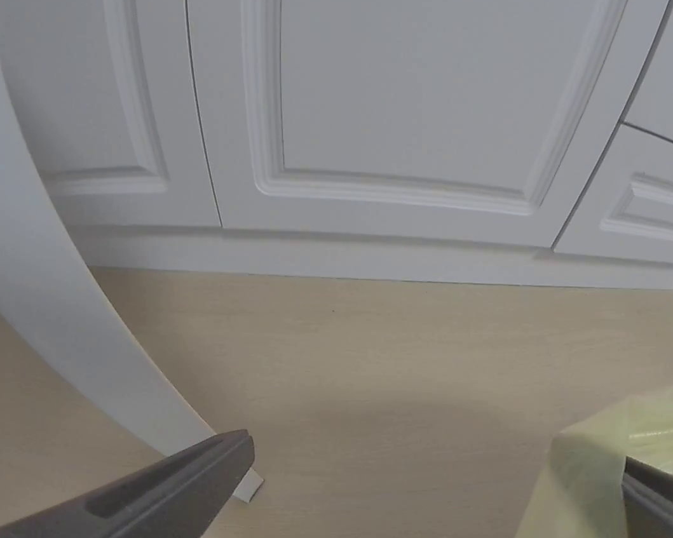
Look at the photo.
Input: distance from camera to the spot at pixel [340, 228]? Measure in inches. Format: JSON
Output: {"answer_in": 14.4}
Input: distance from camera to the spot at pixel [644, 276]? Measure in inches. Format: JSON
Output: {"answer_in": 15.7}
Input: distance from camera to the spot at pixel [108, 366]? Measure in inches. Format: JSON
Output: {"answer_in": 3.8}
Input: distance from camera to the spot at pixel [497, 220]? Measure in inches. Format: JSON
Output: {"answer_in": 13.5}
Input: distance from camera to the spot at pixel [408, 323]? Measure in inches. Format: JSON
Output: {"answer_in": 15.4}
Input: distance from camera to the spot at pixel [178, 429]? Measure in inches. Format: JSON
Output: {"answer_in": 5.4}
